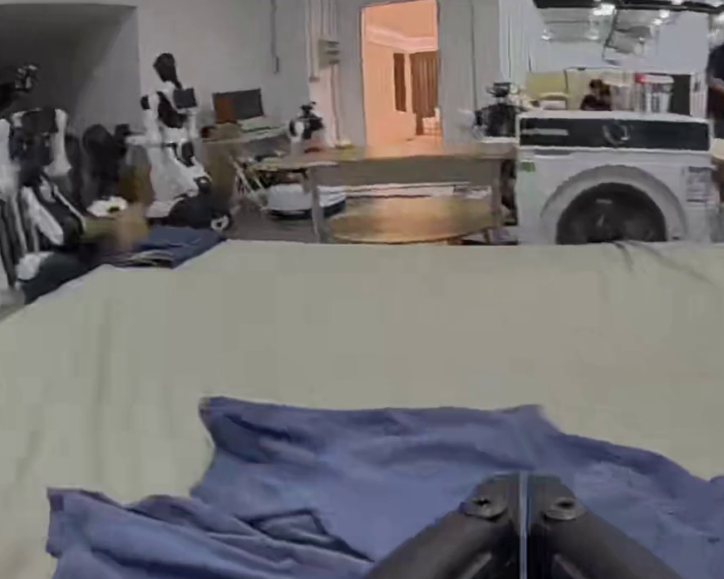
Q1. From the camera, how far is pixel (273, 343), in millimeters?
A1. The depth is 711 millimeters.

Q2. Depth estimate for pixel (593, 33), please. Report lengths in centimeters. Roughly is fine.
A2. I'd say 655 centimeters.

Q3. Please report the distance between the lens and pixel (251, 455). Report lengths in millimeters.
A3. Around 458 millimeters.

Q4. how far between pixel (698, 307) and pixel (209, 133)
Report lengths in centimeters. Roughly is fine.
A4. The distance is about 541 centimeters.

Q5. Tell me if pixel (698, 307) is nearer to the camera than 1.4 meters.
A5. yes

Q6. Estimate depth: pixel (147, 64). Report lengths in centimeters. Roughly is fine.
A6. I'd say 455 centimeters.

